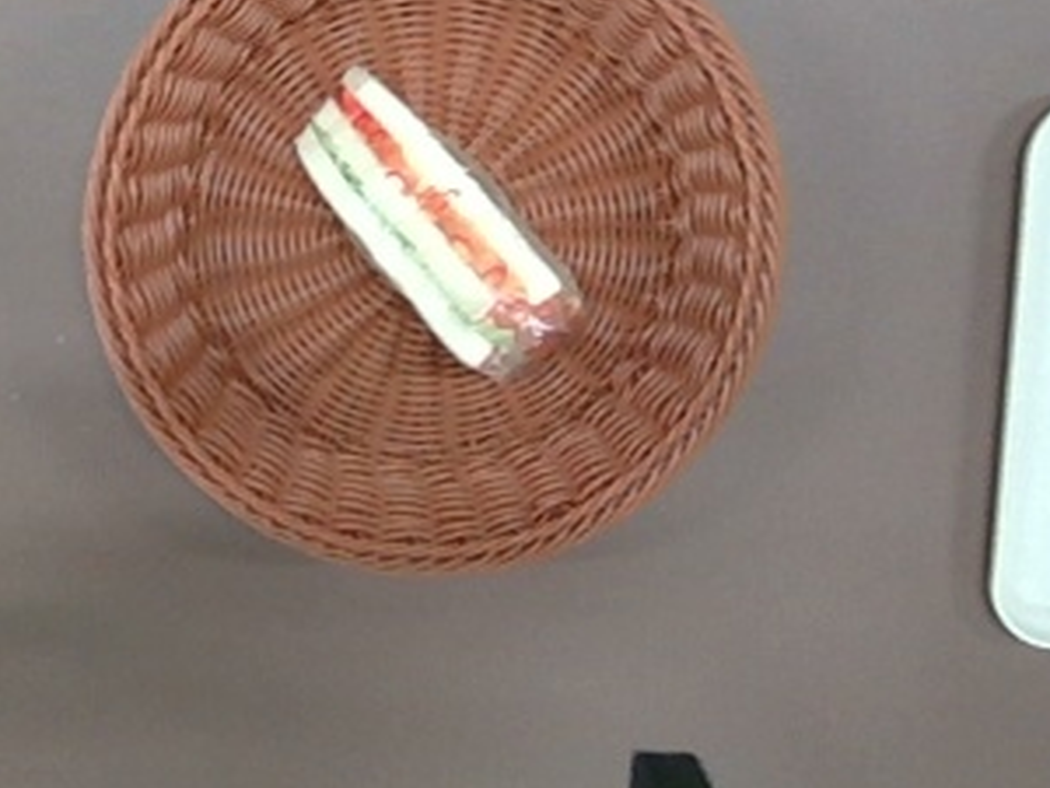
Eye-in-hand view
### If the sandwich were used as a stand-in for the size of the basket @ (208,408), would that overestimate or underestimate the size of the basket @ (208,408)?
Underestimate.

### If the robot must push one through a tight opening, which is the riskier choice, the sandwich or the basket @ (208,408)?
The basket.

